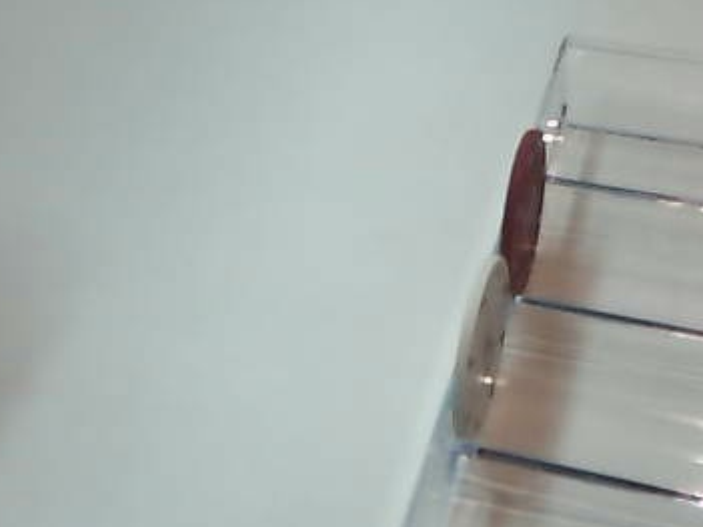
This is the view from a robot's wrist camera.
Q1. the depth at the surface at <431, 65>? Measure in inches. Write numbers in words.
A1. eleven inches

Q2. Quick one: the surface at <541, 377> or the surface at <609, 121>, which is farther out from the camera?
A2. the surface at <609, 121>

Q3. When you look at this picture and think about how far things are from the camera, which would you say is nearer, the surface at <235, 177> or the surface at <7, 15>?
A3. the surface at <235, 177>

